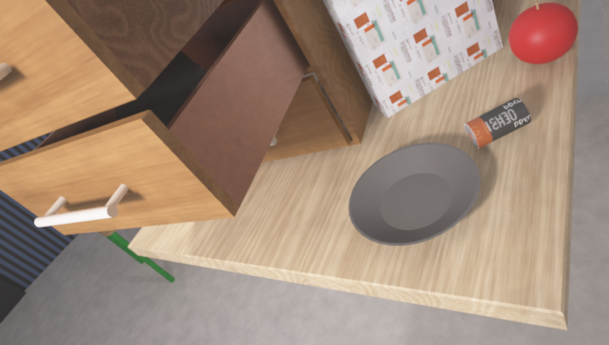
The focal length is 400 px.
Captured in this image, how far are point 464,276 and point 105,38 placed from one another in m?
0.354

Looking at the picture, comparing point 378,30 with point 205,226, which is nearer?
point 378,30

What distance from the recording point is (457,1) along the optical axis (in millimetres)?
523

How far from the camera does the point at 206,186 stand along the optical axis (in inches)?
13.34

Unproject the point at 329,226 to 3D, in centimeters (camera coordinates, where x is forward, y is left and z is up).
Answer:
(50.0, -3.2, -6.7)

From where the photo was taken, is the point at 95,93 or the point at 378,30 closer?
the point at 95,93

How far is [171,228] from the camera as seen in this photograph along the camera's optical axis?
682mm

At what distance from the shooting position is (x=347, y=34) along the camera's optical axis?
0.514m

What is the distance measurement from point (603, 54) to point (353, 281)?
5.175 ft

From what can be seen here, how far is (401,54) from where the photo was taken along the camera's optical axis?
54.5cm

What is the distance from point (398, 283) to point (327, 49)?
313mm

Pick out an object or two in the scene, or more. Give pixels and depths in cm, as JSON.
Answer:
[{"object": "plate", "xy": [414, 194], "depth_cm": 46.2}, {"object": "battery", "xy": [498, 123], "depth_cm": 44.2}]

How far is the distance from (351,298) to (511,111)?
1.203m

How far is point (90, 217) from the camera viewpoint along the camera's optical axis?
365 millimetres

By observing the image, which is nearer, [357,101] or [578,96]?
[357,101]

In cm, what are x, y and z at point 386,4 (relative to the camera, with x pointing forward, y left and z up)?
(50.4, -10.2, 21.0)

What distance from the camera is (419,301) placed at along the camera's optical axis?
398 mm

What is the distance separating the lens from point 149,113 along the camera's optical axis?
11.84 inches
